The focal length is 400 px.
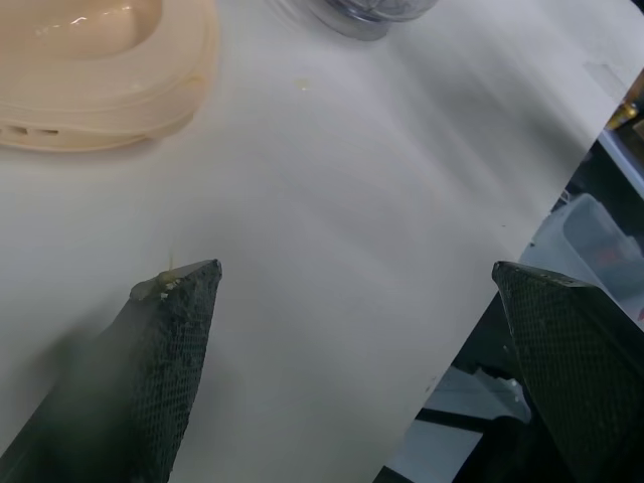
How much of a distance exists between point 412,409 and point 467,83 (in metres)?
0.25

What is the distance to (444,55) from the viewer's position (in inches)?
12.07

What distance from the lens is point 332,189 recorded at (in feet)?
0.66

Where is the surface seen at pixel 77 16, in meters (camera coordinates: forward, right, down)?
(0.150, -0.094, -0.087)

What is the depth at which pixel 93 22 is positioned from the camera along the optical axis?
0.15 metres

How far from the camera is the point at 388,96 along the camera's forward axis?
254 millimetres

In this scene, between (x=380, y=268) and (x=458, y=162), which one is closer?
(x=380, y=268)

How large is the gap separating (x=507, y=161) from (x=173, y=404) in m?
0.29

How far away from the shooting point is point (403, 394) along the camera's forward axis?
17.5 centimetres

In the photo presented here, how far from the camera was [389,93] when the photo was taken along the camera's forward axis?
25.5 centimetres

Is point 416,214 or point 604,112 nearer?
point 416,214

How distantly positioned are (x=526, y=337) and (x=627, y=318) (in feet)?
0.07

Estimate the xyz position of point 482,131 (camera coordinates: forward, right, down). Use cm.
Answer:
(29.1, 11.9, -8.2)

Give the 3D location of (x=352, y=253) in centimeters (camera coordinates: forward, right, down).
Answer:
(19.0, 1.5, 0.5)

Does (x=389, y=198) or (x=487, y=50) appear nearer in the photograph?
(x=389, y=198)

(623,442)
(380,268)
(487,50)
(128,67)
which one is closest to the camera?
(623,442)

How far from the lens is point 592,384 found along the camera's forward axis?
67 millimetres

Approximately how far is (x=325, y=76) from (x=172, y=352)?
20.4cm

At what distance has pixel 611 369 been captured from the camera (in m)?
0.06

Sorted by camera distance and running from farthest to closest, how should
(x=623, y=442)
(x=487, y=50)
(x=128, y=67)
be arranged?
(x=487, y=50), (x=128, y=67), (x=623, y=442)

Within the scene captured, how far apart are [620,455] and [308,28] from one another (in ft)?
0.84

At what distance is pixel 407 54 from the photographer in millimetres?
282

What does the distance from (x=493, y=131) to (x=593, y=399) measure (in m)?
0.27
